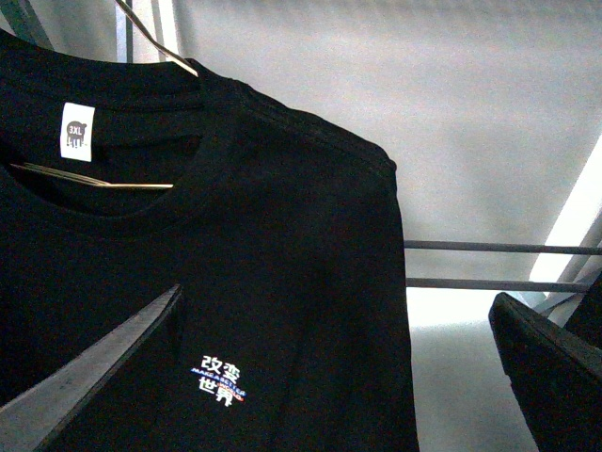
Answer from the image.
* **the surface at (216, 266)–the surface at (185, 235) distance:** 2.9 centimetres
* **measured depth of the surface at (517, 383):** 8.9 centimetres
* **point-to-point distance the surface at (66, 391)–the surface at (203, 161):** 18.2 centimetres
